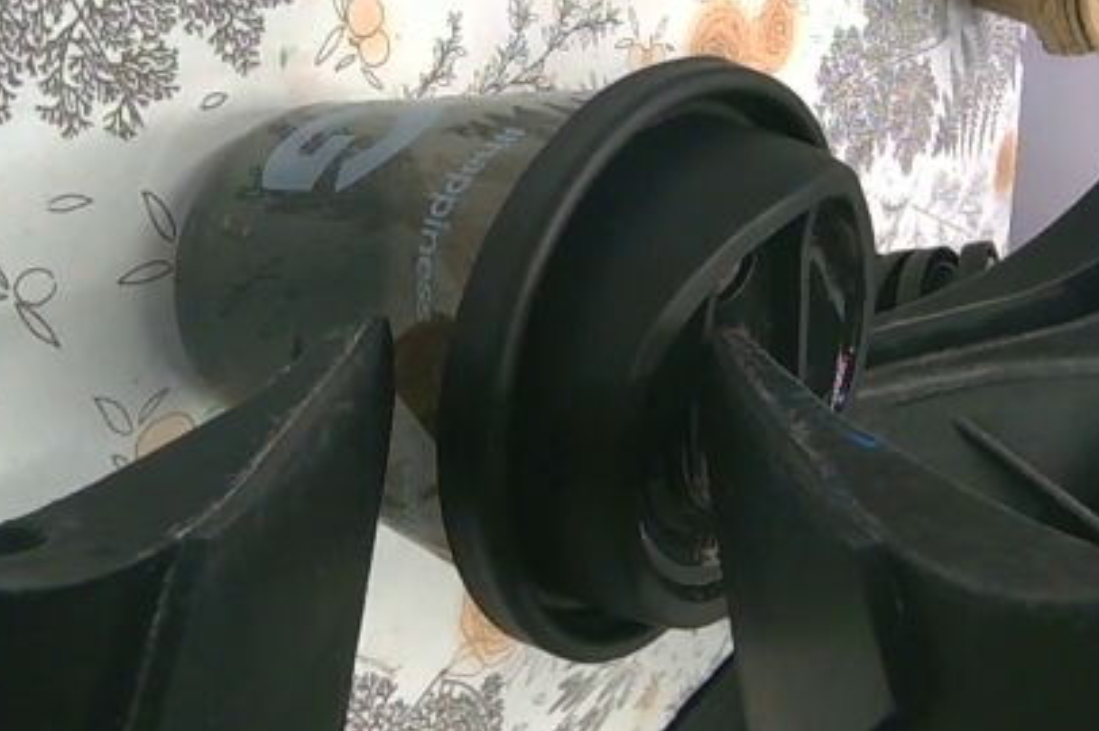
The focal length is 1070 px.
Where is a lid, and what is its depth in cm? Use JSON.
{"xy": [599, 350], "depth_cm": 12.8}
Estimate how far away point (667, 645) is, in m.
0.378
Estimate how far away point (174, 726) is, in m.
0.065
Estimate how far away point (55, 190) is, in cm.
17.6
